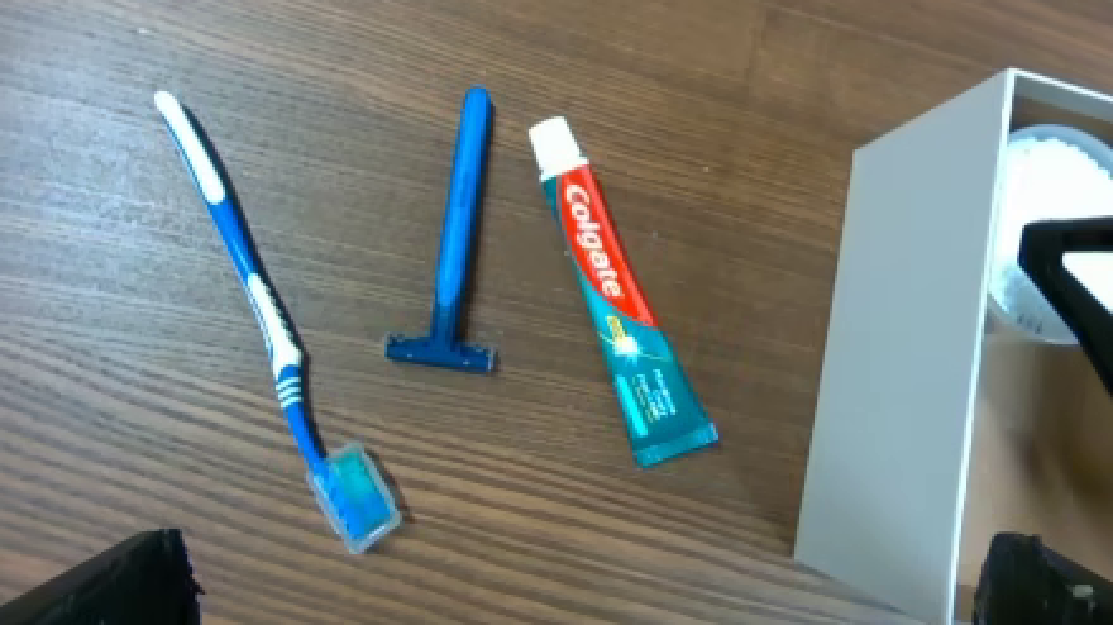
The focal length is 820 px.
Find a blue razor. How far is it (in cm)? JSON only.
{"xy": [438, 347], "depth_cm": 31.8}
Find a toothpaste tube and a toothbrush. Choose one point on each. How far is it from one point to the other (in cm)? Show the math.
Toothpaste tube: at (669, 423), depth ≈ 33.0 cm
Toothbrush: at (342, 474), depth ≈ 30.5 cm
Offset in the image plane ≈ 12.4 cm
Depth offset = 33.0 − 30.5 = 2.5 cm
Distance = √(offset in the image plane² + depth offset²) = √(12.4² + 2.5²) = 12.6 cm
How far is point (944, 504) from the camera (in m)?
0.257
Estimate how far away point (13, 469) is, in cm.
29.3
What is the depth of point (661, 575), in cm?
33.4
